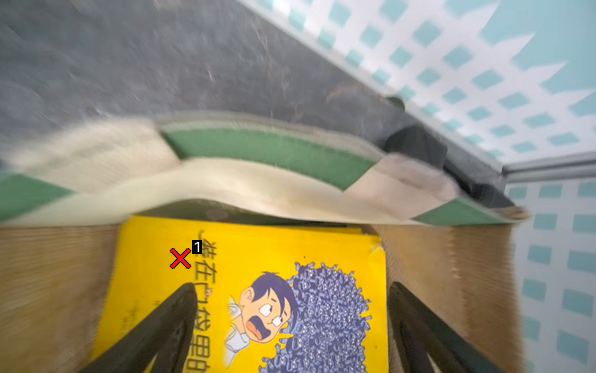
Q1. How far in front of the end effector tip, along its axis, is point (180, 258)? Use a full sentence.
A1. To be level with point (180, 258), the gripper must still advance 2.1 inches.

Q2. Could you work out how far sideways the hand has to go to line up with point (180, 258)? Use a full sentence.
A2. Taken left-right from the claw, point (180, 258) is located 3.4 inches to the left.

